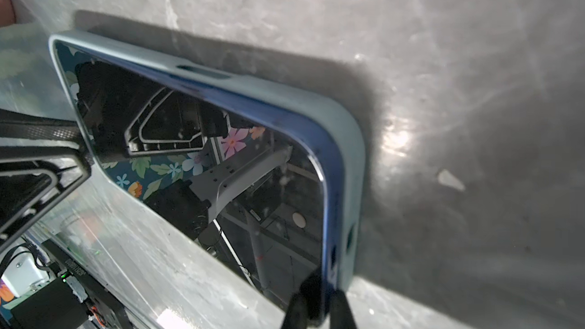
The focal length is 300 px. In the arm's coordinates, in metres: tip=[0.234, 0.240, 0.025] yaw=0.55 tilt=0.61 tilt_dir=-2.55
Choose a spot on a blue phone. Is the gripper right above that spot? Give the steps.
Blue phone: pixel (239, 152)
Going straight down, the gripper lands at: (333, 272)
Gap right in the image: about -0.034 m
Gap up in the image: about 0.037 m
Image right, in the arm's axes = (cos(yaw), sin(yaw)) = (cos(0.55), sin(0.55)) = (0.853, 0.523)
Image up, in the arm's axes = (-sin(yaw), cos(yaw)) = (-0.523, 0.853)
Move = gap right * image right + gap up * image up = -0.034 * (0.853, 0.523) + 0.037 * (-0.523, 0.853) = (-0.048, 0.014) m
New position = tip + move = (0.234, 0.240) + (-0.048, 0.014) = (0.186, 0.254) m
Length of the move = sqrt((-0.048)^2 + 0.014^2) = 0.050 m
Lined up (within 0.02 m)? 0.050 >= 0.02, so no
